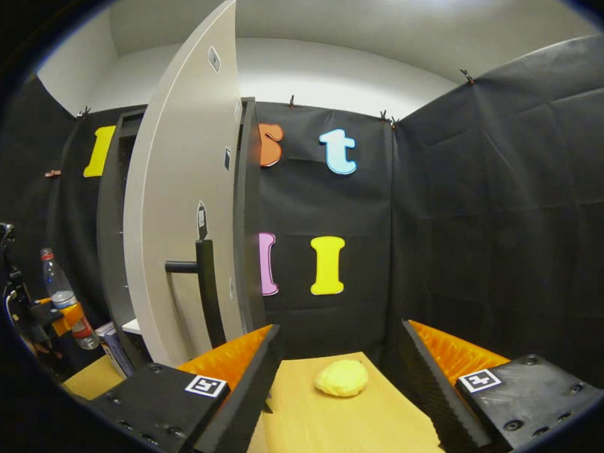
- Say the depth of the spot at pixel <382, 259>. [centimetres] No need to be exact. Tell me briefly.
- The depth of the spot at pixel <382, 259> is 119 centimetres.
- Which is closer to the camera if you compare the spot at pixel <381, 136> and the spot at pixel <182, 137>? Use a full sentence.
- Between the spot at pixel <381, 136> and the spot at pixel <182, 137>, the lens is nearest to the spot at pixel <182, 137>.
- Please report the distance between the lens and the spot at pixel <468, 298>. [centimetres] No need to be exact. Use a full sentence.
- Measured from the camera, the spot at pixel <468, 298> is 65 centimetres away.
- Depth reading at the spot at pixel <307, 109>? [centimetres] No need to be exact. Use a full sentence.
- The distance from the camera to the spot at pixel <307, 109> is 115 centimetres.
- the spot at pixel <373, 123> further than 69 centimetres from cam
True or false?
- true
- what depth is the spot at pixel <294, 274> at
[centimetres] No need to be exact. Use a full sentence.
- The distance from the camera to the spot at pixel <294, 274> is 112 centimetres.
